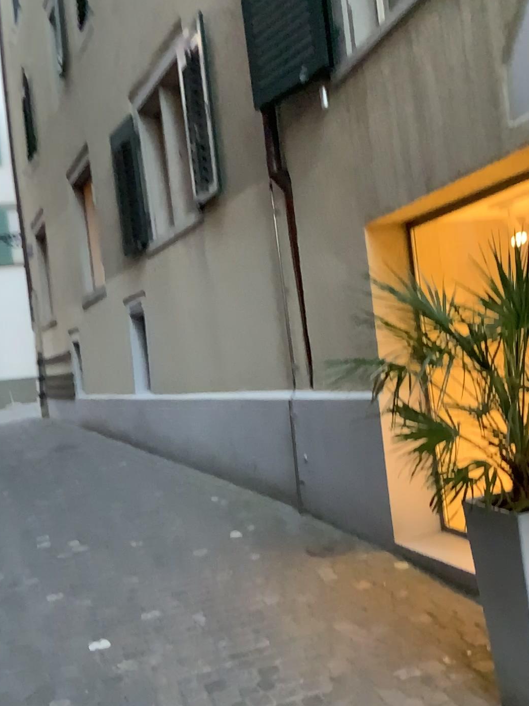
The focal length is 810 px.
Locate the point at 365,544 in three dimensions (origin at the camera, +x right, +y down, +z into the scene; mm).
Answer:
(587, 1106, 4681)

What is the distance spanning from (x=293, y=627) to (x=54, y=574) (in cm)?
173

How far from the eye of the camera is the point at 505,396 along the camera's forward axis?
7.78 ft

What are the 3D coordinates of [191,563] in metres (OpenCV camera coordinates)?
(-0.42, 1.20, 4.59)

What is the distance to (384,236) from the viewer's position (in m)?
4.42

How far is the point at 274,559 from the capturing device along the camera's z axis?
14.9 feet

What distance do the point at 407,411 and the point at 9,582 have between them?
2.92 m

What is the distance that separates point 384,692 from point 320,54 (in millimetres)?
3349

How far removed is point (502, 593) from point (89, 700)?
1.58 meters

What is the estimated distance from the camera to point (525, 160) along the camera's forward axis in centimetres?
302

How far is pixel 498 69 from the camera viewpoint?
124 inches

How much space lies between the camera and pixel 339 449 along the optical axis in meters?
4.85

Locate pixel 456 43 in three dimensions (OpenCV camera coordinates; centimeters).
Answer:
(81, -130, 340)

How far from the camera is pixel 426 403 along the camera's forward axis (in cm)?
262

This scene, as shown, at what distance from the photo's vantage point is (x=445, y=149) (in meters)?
3.61

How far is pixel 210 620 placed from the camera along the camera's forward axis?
12.1 ft
